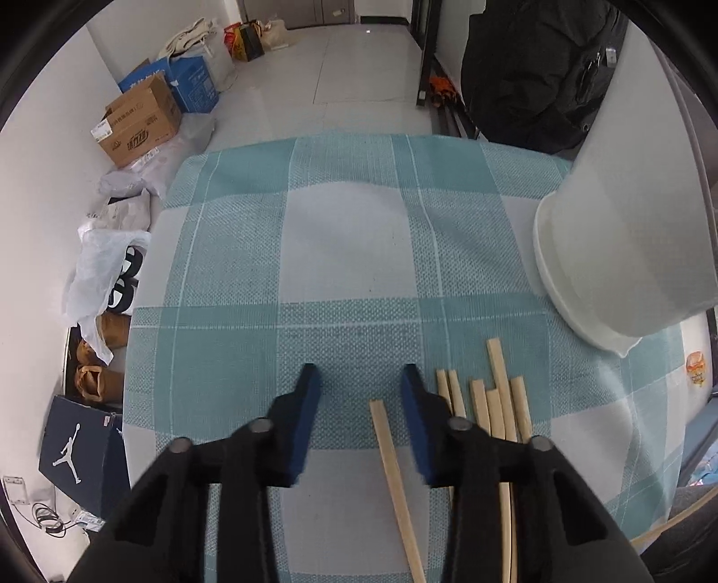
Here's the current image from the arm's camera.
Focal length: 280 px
When the spot at x=351, y=399 and the spot at x=123, y=336 are compared by distance to the camera, the closer is the spot at x=351, y=399.
The real-world distance between the bench near x=341, y=233 and the spot at x=496, y=283 is approximately 8.8 centimetres.
The bench near x=341, y=233 appears at a camera distance of 14.6 centimetres.
By my estimate, the spot at x=309, y=333 is 13.0 centimetres from the camera.
In camera coordinates, the spot at x=318, y=138 has a depth of 17.3 centimetres.
The camera is separated from the spot at x=134, y=373 by 11.9 centimetres.
